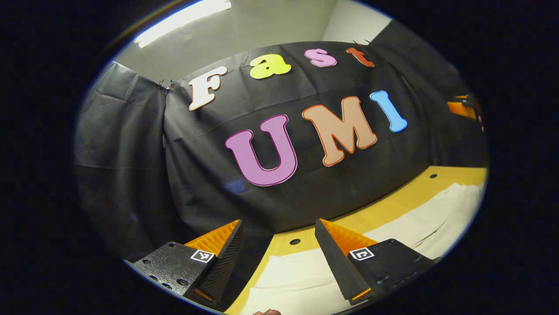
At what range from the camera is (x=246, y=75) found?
2.044ft

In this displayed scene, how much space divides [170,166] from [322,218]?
864 mm

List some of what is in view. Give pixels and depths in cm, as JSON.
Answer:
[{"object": "wooden table", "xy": [393, 204], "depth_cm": 46.1}]

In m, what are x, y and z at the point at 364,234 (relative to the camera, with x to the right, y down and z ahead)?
(0.320, 0.312, 0.381)

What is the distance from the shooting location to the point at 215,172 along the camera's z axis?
0.61 meters

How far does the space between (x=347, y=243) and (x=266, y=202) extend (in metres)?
0.57

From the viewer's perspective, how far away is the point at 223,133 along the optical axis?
0.62 metres

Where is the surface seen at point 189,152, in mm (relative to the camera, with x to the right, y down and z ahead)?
(-458, -50, 614)

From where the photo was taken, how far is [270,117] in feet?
1.98

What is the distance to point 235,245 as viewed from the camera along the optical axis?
0.10m

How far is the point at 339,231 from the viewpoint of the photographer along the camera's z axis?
0.342 ft

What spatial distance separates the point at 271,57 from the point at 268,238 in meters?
1.17

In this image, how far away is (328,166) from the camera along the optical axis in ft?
1.94

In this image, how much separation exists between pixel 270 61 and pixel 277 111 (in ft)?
1.33

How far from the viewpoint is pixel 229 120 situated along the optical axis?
61.8 centimetres
